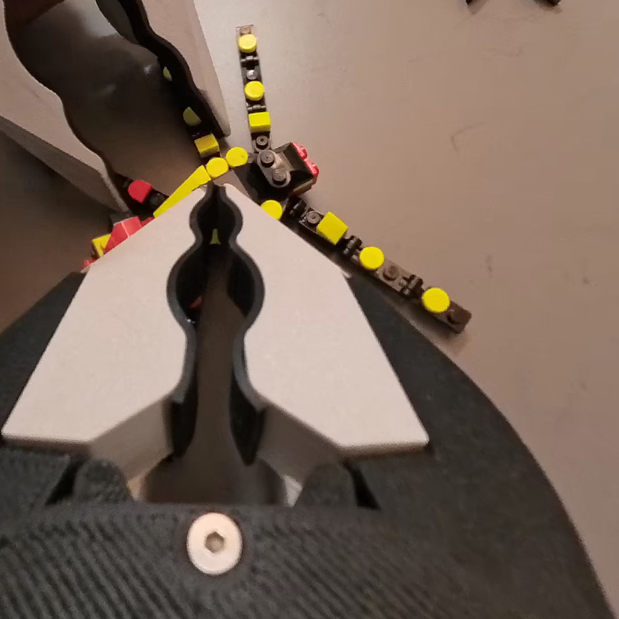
Of the spot at pixel (608, 478) and the spot at pixel (172, 215), the one in front from the camera's view is the spot at pixel (172, 215).
The spot at pixel (35, 174) is at a depth of 16.5 cm.
In terms of distance to the camera, between the spot at pixel (341, 218) and the spot at pixel (45, 304) the larger belongs to the spot at pixel (341, 218).
The spot at pixel (355, 210) sits 17.6 cm from the camera.
